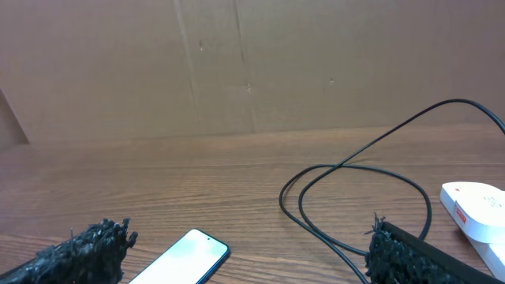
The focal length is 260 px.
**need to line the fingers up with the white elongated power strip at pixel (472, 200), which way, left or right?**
Right, as far as I can tell.

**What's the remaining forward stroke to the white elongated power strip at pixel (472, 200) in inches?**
Close to 6.6 in.

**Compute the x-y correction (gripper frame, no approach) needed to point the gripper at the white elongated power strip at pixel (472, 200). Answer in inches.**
It's 10.0 in to the right and 4.4 in down in the gripper's frame.

